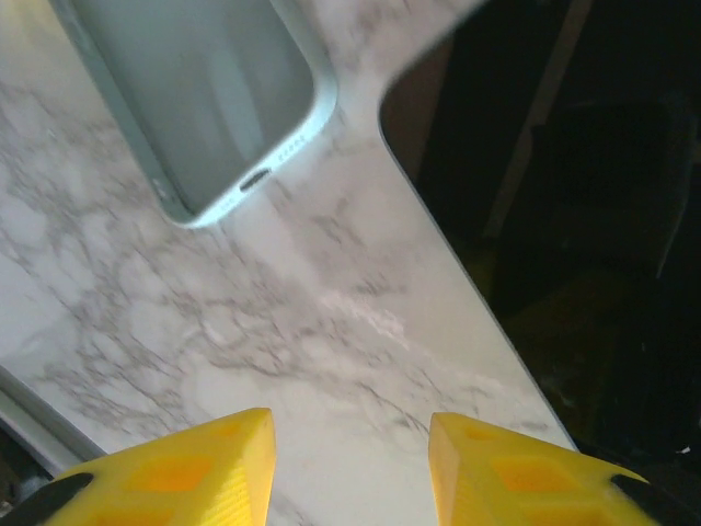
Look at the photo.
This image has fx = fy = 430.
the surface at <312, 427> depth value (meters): 0.144
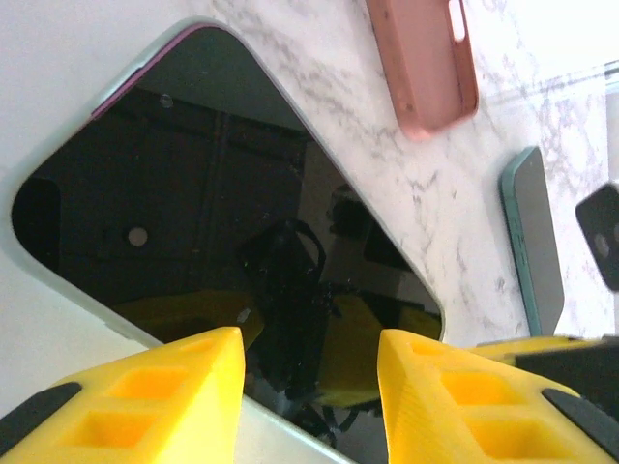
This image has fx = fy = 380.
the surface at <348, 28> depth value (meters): 0.150
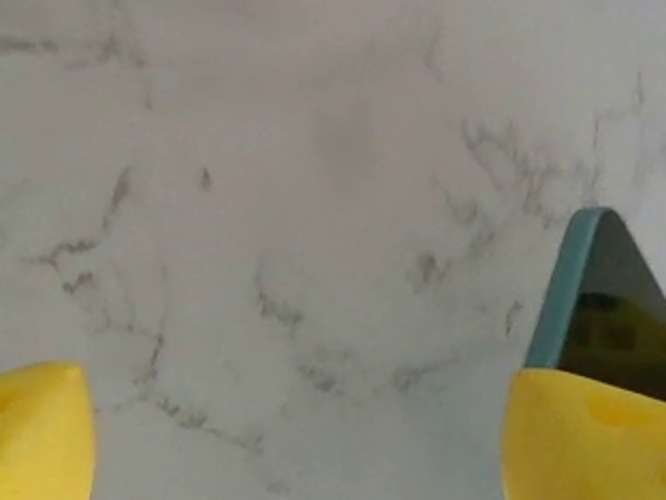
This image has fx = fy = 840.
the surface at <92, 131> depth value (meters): 0.170
